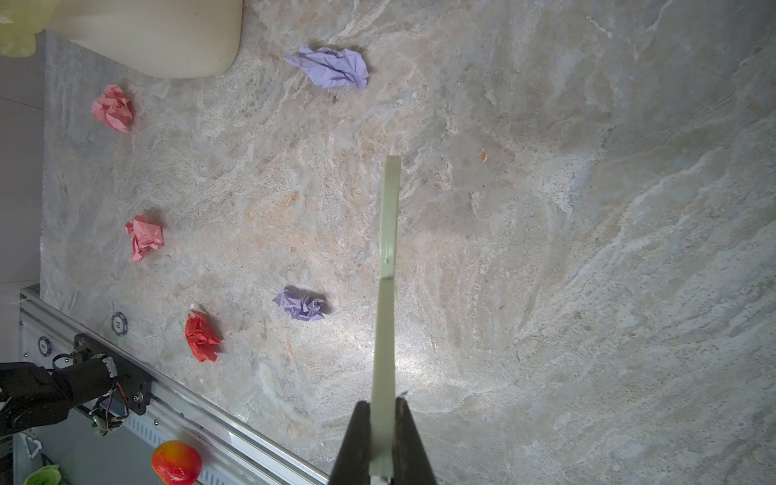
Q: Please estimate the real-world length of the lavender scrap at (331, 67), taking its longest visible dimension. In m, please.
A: 0.088
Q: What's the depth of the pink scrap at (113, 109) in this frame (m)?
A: 0.406
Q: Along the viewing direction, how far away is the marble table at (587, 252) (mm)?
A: 246
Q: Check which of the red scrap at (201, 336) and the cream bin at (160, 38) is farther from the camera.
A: red scrap
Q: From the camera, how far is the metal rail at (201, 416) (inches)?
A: 16.9
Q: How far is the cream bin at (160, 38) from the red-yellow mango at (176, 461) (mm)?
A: 515
